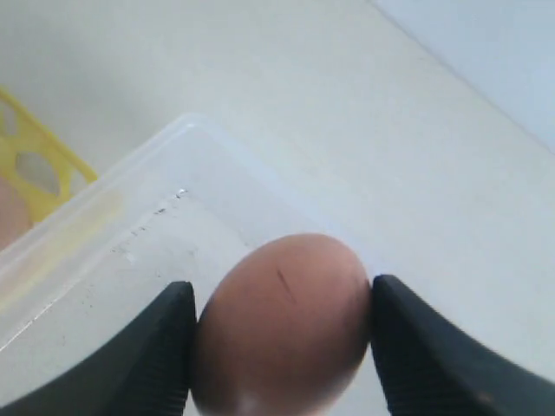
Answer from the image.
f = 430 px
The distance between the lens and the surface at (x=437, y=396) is 7.7 centimetres.
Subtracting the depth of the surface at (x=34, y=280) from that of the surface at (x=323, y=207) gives 8.2 centimetres.
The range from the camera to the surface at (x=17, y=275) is 15.7 centimetres.
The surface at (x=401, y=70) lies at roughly 32.2 centimetres from the camera.
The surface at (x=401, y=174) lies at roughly 28.1 centimetres from the camera.
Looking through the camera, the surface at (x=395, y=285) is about 10.7 centimetres away.
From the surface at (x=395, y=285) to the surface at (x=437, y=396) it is 3.3 centimetres.
